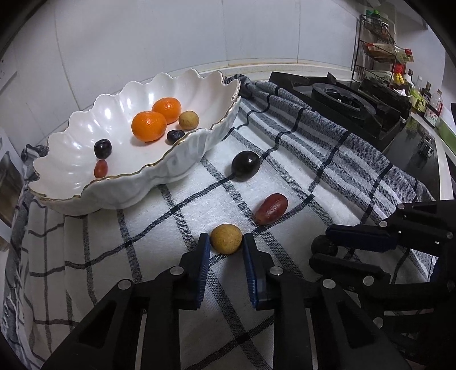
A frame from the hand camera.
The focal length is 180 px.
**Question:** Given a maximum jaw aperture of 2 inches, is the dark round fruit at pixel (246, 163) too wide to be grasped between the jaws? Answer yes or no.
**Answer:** No.

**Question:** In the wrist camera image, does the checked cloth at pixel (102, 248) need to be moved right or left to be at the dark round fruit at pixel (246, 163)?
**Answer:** Right.

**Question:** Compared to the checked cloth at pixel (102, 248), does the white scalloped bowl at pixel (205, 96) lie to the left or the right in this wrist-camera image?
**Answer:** Right.

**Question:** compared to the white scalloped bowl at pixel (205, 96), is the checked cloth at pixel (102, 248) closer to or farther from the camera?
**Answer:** Closer.

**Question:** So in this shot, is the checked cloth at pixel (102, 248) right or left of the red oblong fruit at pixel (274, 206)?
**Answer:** Left.

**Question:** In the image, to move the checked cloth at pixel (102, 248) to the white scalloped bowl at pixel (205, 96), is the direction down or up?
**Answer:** Up.

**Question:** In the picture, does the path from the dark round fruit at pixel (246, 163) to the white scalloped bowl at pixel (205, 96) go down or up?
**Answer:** Up.

